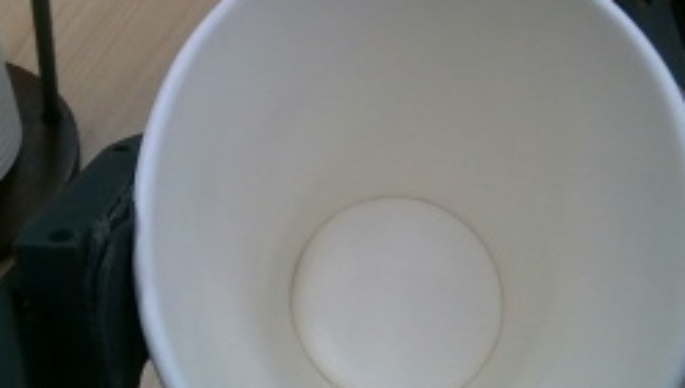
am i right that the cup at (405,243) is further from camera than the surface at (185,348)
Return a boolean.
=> true
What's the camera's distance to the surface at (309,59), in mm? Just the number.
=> 90
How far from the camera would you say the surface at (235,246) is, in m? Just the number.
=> 0.09
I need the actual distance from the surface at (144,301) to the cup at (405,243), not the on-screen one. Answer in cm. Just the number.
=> 6
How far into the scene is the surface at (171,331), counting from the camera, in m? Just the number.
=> 0.07
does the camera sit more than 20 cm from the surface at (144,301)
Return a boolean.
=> false
